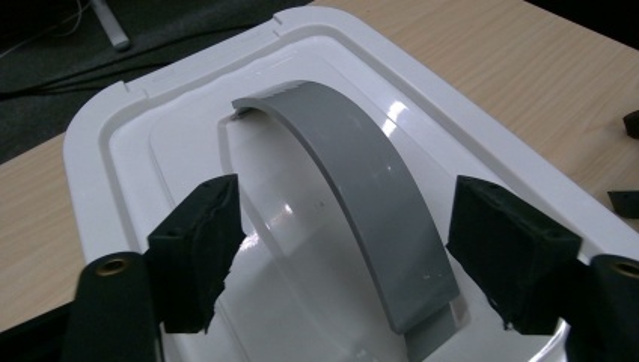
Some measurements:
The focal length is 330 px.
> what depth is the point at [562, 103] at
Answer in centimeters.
~32.1 cm.
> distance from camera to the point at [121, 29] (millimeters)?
~1444 mm.
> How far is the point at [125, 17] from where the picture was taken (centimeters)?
~155.2 cm.
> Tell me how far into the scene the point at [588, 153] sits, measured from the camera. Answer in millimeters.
~289 mm.
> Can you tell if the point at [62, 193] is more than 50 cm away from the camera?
No.
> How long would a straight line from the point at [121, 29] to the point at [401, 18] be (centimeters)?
~150.9 cm.
